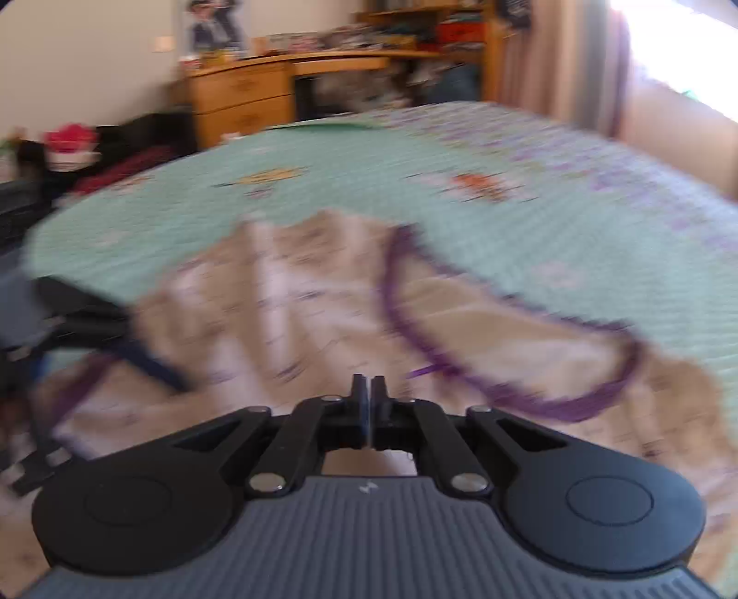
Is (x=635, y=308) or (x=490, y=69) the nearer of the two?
(x=635, y=308)

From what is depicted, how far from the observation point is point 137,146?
1.08m

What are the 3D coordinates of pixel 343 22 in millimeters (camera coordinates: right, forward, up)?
(-173, 1703, 1828)

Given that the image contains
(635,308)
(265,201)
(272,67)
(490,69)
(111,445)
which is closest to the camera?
(111,445)

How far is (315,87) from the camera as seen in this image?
139.5cm

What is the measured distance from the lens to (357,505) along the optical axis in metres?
0.05

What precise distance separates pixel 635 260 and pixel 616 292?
80 mm

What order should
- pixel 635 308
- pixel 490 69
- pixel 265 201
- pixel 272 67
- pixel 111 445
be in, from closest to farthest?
pixel 111 445
pixel 635 308
pixel 265 201
pixel 272 67
pixel 490 69

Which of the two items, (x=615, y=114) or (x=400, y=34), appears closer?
(x=615, y=114)

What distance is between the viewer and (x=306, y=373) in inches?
7.22

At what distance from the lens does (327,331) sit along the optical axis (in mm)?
202

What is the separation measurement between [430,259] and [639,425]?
18.9 cm

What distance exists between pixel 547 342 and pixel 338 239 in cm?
18.4

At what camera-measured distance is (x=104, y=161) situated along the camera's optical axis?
0.97 meters

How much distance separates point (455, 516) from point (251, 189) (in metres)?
0.45

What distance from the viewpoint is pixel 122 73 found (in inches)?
41.46

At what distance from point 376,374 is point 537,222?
10.21 inches

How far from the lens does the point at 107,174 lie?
0.95 m

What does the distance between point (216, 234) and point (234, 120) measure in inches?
44.19

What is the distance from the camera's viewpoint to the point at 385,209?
34.5cm

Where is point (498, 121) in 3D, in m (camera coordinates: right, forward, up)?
(0.336, 0.771, 0.471)

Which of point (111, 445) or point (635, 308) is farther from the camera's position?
point (635, 308)

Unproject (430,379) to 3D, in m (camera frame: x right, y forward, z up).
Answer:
(0.031, 0.176, -0.041)
